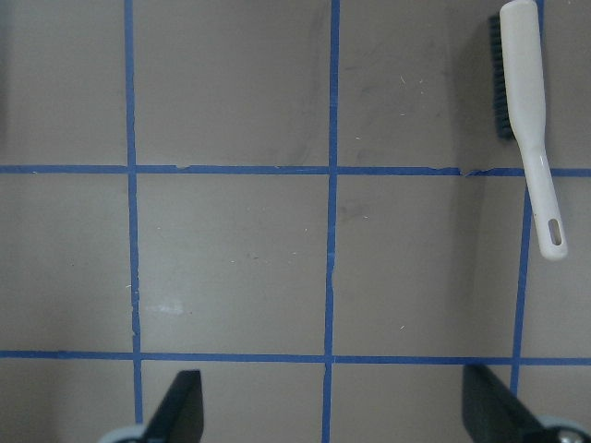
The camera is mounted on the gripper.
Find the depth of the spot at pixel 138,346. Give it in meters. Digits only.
0.547
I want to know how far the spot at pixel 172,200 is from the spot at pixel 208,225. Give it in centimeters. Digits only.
5.3
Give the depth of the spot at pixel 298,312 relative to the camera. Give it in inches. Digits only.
21.2
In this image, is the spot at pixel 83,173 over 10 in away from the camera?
yes
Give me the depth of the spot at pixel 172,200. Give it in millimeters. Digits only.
523
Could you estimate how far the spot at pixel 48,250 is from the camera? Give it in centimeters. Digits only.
53.3
